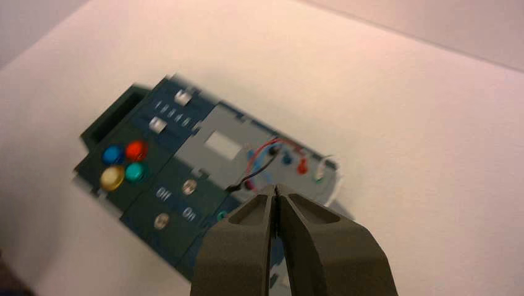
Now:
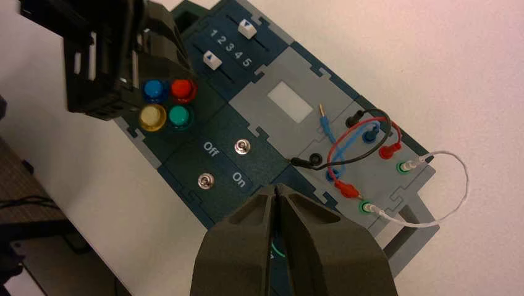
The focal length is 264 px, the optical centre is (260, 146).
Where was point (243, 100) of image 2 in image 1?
[186, 150]
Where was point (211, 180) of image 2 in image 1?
[166, 219]
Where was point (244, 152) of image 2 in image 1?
[191, 190]
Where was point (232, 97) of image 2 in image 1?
[176, 150]
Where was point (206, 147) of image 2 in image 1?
[159, 193]
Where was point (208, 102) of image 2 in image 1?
[158, 156]
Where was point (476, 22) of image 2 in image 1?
[362, 65]
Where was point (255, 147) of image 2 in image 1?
[200, 185]
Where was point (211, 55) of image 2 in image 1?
[156, 121]
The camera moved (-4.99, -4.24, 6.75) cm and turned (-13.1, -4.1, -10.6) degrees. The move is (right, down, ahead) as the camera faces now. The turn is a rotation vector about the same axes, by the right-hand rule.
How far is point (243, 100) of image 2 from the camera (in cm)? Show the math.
Match in image 1: (186, 150)
Lens distortion: small
Corrected for the turn = (186, 150) rotated by (13.1, 4.1, 10.6) degrees = (210, 77)
Disparity in x = 210 - 243 = -33 px
Pixels from centre = 210 - 260 = -50 px
Depth = (focal length * move right - pixels from centre * move ahead) / disparity = (264 * (-4.99) - (-50) * 6.75) / (-33) = (-1317.36 - (-337.5)) / (-33) = -979.86 / (-33) = 29.7 cm
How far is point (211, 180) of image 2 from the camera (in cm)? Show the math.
Match in image 1: (166, 219)
Lens distortion: small
Corrected for the turn = (166, 219) rotated by (13.1, 4.1, 10.6) degrees = (183, 141)
Disparity in y = 141 - 180 = -39 px
Pixels from centre = 141 - 146 = -5 px
Depth = (focal length * move down - pixels from centre * move ahead) / disparity = (264 * (-4.24) - (-5) * 6.75) / (-39) = (-1119.36 - (-33.75)) / (-39) = -1085.61 / (-39) = 27.8 cm
